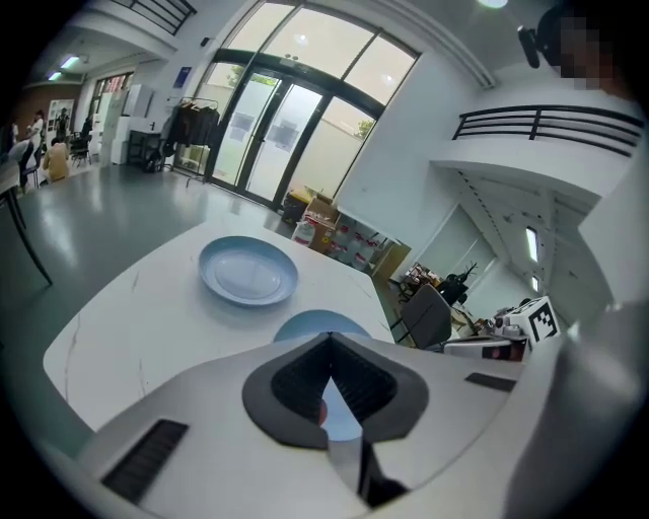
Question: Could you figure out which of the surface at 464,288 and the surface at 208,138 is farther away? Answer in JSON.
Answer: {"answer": "surface at 464,288"}

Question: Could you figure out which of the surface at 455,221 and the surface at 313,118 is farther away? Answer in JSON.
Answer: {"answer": "surface at 455,221"}

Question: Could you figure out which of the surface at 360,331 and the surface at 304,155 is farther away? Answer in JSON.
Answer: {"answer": "surface at 304,155"}

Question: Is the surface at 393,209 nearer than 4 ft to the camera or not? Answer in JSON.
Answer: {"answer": false}

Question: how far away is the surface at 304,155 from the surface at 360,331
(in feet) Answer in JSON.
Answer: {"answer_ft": 9.9}

